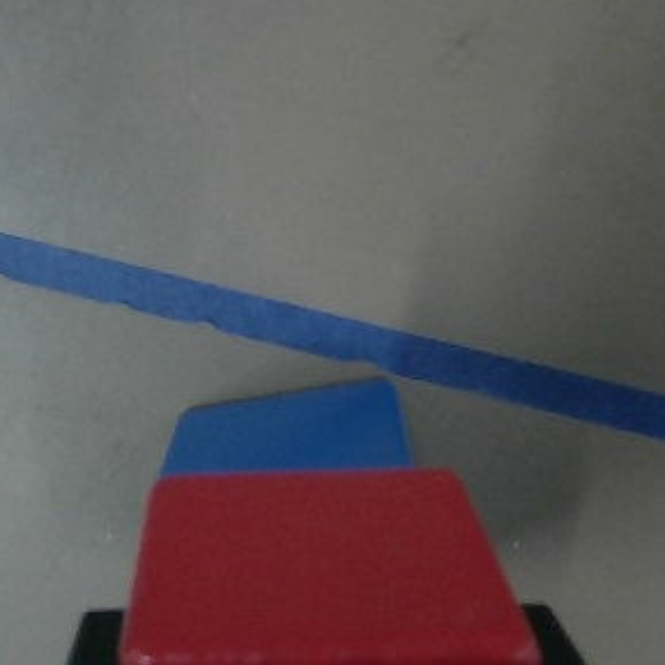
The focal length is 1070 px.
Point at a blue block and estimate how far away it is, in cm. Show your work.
Pixel: (346, 424)
Edge pixels: (176, 431), (402, 423)
Apparent size = sqrt((402 - 176)^2 + (431 - 423)^2) = 226 px
Real size ≈ 4.8 cm
Depth = focal length * real size / apparent size = 1070 * 4.8 / 226 = 22.7 cm
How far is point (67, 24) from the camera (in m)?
0.22
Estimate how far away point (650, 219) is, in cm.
21.8
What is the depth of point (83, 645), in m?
0.14
